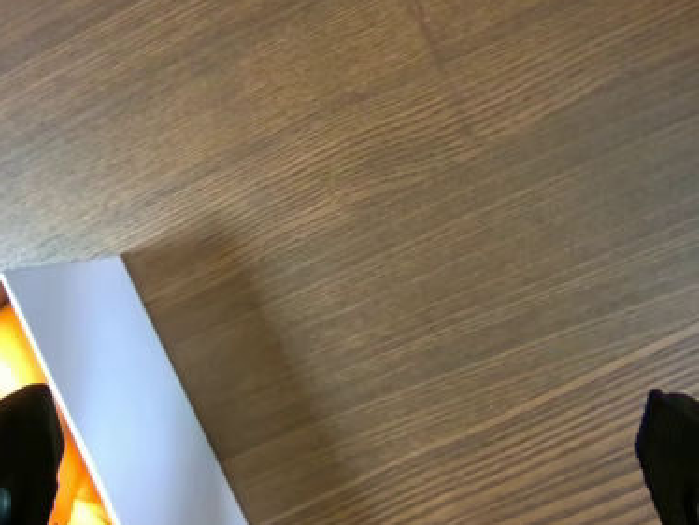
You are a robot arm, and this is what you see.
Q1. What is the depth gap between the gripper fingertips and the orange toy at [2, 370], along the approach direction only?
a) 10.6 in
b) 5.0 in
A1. b

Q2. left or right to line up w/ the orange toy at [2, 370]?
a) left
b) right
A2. a

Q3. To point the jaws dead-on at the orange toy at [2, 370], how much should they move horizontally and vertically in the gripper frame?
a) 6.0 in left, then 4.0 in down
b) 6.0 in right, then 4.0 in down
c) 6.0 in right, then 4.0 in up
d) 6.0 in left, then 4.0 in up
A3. a

